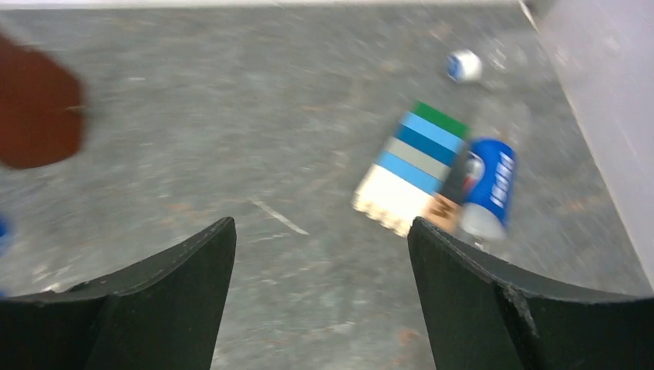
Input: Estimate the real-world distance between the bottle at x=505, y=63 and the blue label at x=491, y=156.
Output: 20.6 centimetres.
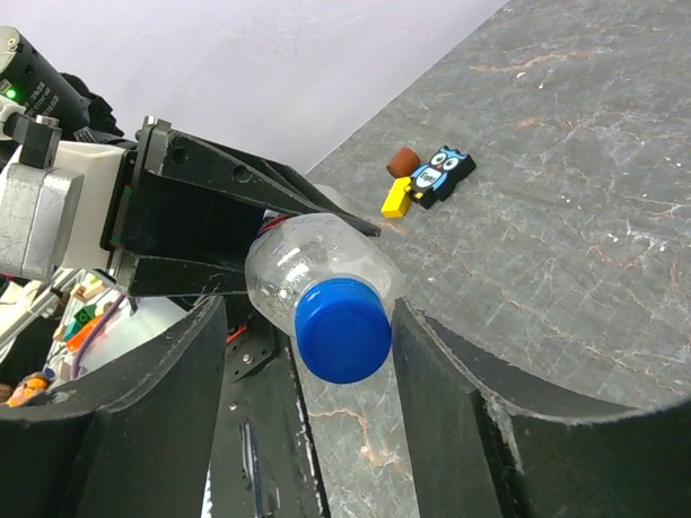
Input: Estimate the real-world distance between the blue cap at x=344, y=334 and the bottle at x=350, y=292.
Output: 1.3 centimetres.
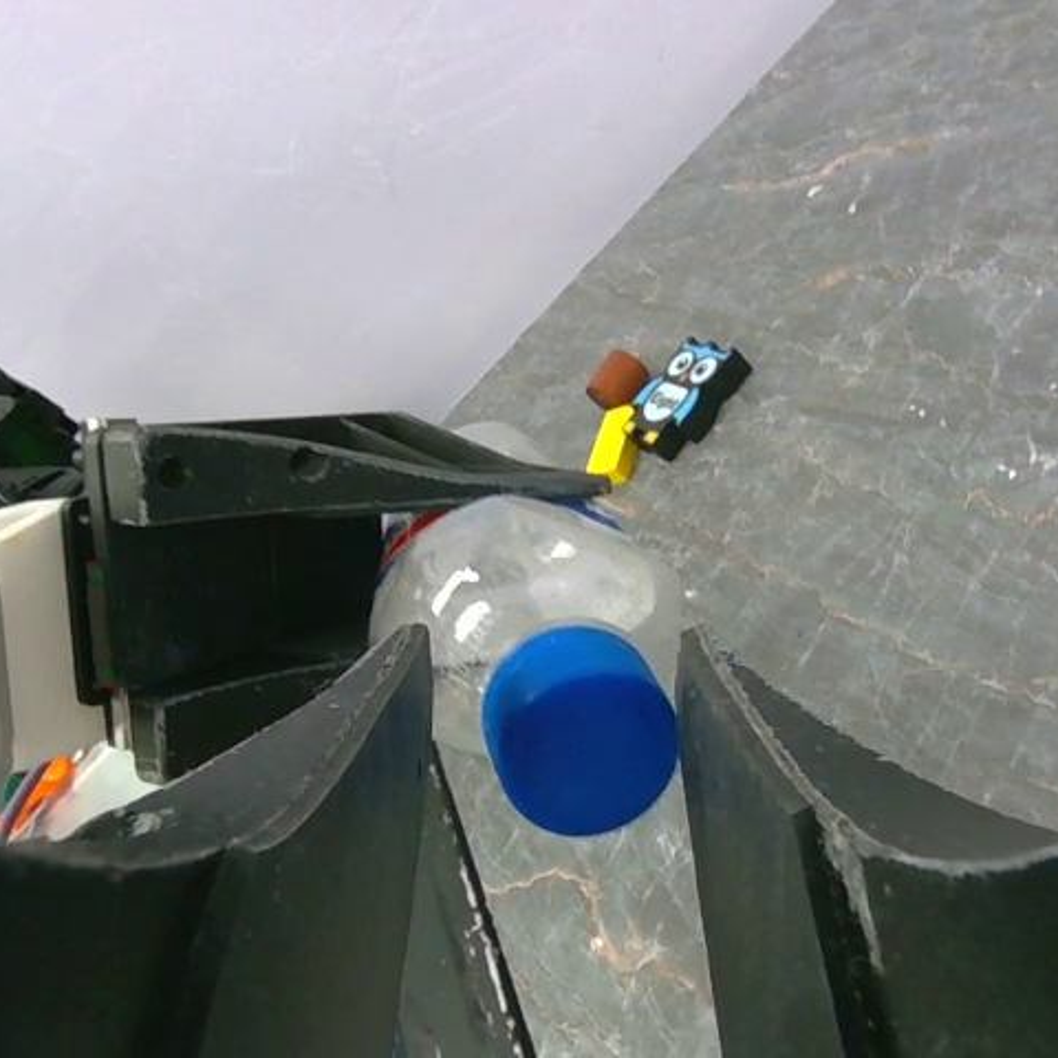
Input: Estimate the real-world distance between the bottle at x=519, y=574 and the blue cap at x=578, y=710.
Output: 4.8 centimetres.
